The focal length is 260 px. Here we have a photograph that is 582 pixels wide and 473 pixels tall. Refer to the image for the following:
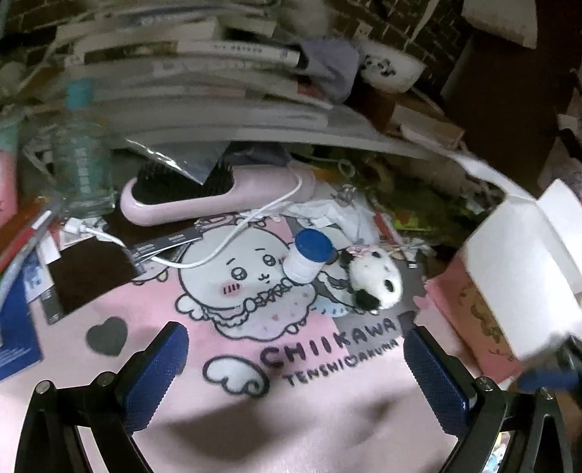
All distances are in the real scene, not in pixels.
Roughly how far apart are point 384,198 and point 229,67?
10.54 inches

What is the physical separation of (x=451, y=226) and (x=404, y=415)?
273mm

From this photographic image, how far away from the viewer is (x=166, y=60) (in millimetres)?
172

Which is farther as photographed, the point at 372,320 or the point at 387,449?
the point at 372,320

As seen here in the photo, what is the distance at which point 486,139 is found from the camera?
519 mm

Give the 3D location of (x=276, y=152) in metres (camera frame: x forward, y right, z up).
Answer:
(0.263, -0.015, 0.088)

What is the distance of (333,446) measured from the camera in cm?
11.7

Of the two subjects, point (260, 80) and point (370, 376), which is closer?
point (370, 376)

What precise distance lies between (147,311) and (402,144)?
0.322 metres

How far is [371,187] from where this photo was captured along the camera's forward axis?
14.27 inches

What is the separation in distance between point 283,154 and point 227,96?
0.086 metres

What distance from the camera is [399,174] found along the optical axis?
1.324 ft

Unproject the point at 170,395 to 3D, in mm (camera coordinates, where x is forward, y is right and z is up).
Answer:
(112, -67, -87)

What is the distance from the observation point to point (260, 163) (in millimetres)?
255

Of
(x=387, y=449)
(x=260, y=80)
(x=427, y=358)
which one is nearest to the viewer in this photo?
(x=427, y=358)

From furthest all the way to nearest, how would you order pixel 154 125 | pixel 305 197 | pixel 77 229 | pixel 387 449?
1. pixel 305 197
2. pixel 154 125
3. pixel 77 229
4. pixel 387 449

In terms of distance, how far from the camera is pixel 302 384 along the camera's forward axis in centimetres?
14.4

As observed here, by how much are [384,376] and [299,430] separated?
0.263ft

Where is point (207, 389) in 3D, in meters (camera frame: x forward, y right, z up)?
(0.123, -0.048, -0.086)

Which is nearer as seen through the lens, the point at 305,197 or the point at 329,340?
the point at 329,340

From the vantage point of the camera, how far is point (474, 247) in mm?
179

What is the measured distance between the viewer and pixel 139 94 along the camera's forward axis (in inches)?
6.94

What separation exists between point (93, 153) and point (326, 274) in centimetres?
22.1
